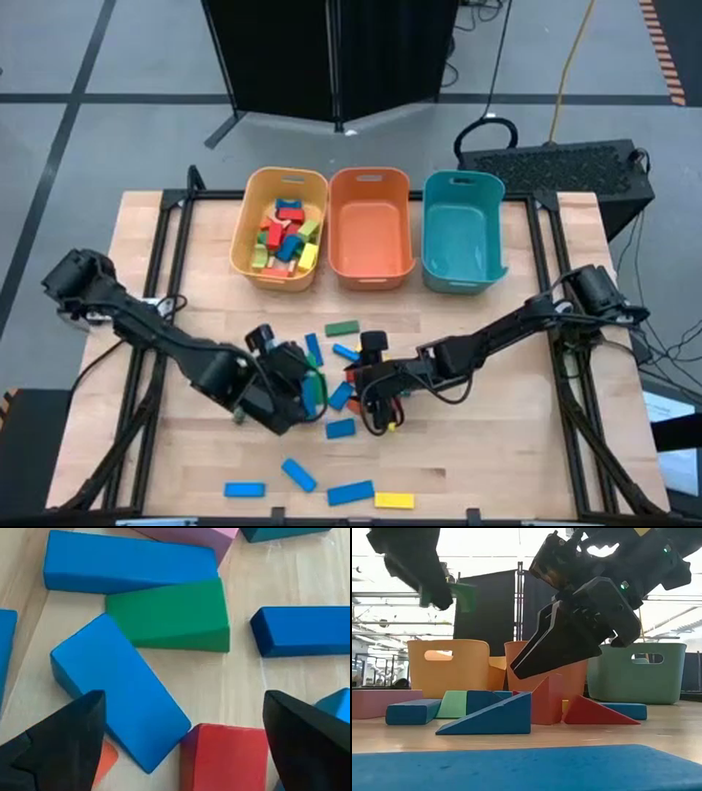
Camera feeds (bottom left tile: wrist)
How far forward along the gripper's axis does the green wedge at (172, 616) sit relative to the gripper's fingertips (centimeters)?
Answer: 6.1
